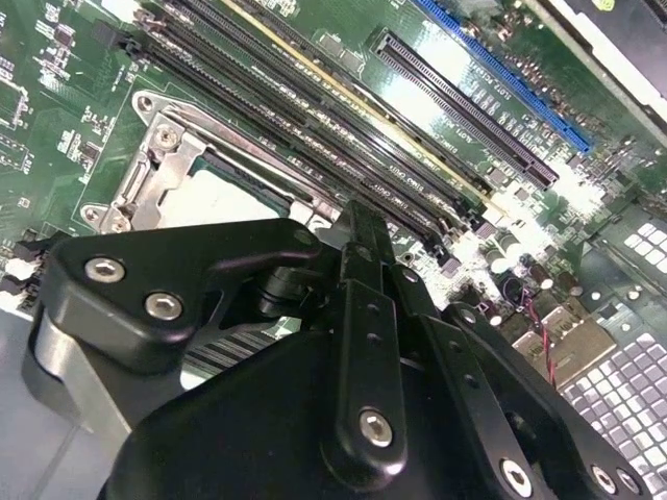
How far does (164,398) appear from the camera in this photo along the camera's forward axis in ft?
0.220

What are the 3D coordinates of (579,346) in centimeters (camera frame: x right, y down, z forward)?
(11.5, 4.6, 18.9)

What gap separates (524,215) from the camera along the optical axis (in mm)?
184

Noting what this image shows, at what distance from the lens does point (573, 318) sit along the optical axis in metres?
0.195

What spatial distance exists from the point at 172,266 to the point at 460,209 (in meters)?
0.126

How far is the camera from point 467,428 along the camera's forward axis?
7.1 centimetres

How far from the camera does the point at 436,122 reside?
162mm

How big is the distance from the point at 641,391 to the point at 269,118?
0.592 ft

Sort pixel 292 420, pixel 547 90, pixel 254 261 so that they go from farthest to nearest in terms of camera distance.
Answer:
pixel 547 90 → pixel 254 261 → pixel 292 420

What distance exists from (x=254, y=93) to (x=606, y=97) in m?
0.111

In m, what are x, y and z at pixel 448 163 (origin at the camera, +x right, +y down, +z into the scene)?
(0.048, -0.035, 0.169)

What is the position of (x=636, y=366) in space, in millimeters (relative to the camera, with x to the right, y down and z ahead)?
(125, 48, 167)

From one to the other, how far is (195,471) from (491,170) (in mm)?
159

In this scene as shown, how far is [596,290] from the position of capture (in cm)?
19.2

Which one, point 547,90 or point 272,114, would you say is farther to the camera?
point 272,114

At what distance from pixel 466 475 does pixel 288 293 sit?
0.059 meters

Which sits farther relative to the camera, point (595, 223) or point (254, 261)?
point (595, 223)

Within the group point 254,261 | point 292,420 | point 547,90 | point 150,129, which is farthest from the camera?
point 150,129

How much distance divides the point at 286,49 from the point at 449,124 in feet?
0.225

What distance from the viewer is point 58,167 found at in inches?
6.56

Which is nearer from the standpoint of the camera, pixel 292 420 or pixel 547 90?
pixel 292 420

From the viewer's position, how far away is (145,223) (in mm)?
173

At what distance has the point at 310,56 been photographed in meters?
0.148
